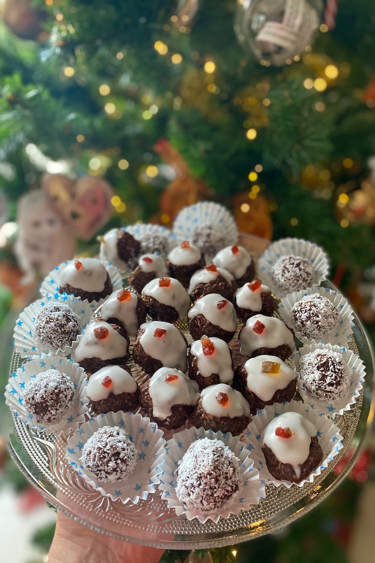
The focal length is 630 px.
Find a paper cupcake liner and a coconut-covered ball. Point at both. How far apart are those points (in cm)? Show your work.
Paper cupcake liner: pixel (246, 473), depth: about 32.6 cm
Coconut-covered ball: pixel (207, 476), depth: about 30.8 cm
Gap across the image: about 2.1 cm
Depth gap = 32.6 - 30.8 = 1.8 cm
Distance = sqrt(gap across the image^2 + depth gap^2) = sqrt(2.1^2 + 1.8^2) = 2.8 cm
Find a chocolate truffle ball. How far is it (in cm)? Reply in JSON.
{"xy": [49, 396], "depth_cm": 33.9}
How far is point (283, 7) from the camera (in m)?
0.401
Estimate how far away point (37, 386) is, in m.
0.342
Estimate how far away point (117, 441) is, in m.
0.324
